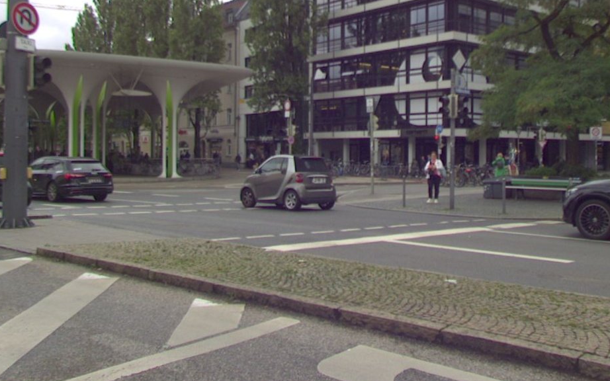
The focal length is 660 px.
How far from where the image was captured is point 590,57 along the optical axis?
2025 cm

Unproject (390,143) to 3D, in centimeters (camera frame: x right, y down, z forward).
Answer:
(796, -428, 6098)

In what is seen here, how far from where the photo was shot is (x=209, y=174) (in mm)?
47027

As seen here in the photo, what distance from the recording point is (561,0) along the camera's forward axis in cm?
1932

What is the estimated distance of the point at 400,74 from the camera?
54067 mm

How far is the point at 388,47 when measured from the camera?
53.6m

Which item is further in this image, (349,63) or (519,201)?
(349,63)

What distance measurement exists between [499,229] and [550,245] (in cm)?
285

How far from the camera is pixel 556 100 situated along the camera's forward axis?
19.1 meters

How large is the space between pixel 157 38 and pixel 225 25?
8.12 metres

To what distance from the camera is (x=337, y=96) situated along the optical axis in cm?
5884

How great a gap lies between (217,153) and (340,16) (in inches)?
1082

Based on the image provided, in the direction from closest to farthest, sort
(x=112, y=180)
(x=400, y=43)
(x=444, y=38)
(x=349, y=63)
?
(x=112, y=180)
(x=444, y=38)
(x=400, y=43)
(x=349, y=63)

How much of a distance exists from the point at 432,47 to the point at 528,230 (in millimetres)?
39969

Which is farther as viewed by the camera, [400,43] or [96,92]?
[400,43]

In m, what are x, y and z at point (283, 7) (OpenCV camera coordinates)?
(-1.82, -15.12, 55.33)

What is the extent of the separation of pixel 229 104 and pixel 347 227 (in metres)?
64.3

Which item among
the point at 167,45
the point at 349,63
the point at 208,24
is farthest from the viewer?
the point at 167,45

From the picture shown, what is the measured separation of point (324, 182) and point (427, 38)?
35357mm

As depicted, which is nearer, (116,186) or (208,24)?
(116,186)

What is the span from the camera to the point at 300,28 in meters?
54.8

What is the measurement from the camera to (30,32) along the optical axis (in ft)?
40.5

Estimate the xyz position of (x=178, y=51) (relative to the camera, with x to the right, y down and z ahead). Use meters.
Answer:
(-13.73, -14.80, 72.00)
